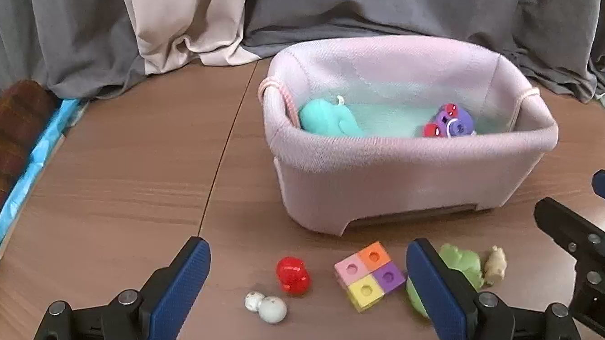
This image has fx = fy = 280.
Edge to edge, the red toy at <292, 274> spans 0.8 inches.
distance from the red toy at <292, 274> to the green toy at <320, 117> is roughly 4.8 inches
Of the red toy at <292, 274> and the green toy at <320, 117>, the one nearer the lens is the red toy.
